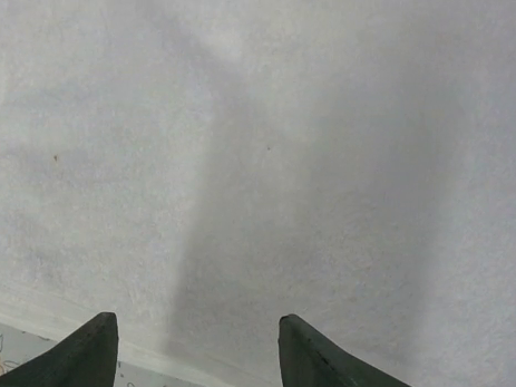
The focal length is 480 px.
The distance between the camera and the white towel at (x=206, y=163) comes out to 10.4 inches.
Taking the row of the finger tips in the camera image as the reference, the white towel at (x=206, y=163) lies above it.
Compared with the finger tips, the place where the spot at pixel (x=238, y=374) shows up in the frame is lower.
